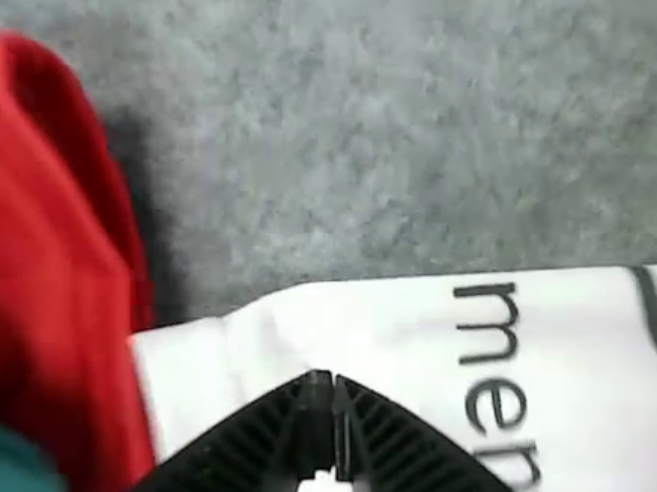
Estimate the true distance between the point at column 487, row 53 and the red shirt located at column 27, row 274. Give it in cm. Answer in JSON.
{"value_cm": 10.1}
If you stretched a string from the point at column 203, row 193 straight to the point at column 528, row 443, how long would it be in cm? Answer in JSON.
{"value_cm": 8.8}
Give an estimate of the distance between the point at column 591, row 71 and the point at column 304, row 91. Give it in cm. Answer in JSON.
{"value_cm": 5.7}
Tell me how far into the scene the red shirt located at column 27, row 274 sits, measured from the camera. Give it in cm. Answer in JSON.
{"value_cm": 13.8}
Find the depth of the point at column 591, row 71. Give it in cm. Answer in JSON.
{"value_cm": 13.3}
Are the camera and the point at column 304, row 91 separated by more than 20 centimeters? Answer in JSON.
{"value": false}
